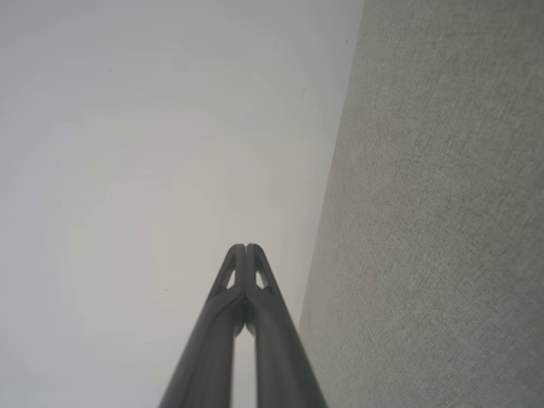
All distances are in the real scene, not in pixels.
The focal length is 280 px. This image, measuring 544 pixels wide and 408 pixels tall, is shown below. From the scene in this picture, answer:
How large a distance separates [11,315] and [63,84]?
493mm

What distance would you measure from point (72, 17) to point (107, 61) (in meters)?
0.070

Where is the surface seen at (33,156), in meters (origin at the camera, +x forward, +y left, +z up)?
(0.426, 0.395, 0.080)

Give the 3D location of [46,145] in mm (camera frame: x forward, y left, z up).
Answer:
(425, 368, 98)

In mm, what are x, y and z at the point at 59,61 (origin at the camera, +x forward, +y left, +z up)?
(394, 316, 214)

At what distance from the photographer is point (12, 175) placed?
42.5cm

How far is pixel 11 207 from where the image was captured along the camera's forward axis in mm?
441

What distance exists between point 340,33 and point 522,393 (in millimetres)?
512

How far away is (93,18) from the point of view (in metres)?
0.394

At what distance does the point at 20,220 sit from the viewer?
452 mm

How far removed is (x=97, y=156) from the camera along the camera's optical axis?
45.4 cm

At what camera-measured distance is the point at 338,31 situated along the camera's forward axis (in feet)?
1.583

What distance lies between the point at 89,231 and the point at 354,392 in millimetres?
498

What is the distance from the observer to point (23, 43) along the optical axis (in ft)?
1.224

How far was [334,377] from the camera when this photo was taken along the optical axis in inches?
12.62

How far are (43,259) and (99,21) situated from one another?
0.429 metres

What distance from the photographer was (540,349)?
0.383 ft
